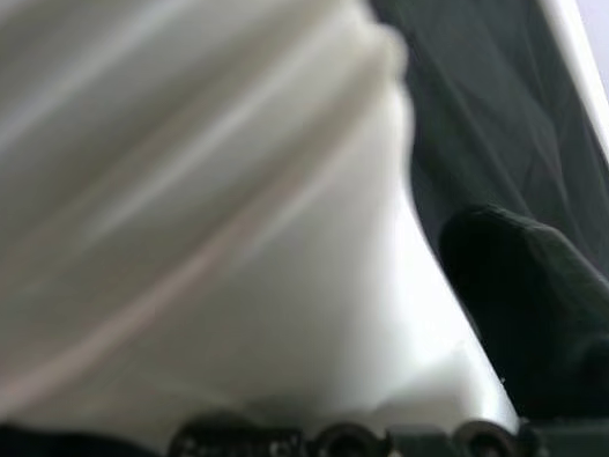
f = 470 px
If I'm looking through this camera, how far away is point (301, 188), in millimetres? 64 mm
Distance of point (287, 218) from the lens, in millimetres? 64 mm
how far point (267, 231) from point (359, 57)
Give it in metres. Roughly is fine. 0.03 m
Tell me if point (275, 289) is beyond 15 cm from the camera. No
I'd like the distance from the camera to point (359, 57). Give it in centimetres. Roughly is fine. 7 cm
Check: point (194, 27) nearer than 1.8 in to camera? No
